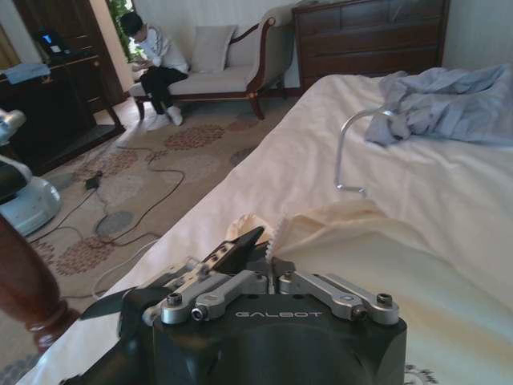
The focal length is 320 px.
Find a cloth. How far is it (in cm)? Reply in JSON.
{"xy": [155, 82], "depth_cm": 311.5}
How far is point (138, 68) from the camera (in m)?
3.263
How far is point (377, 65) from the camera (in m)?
2.578
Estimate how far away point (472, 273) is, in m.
0.440
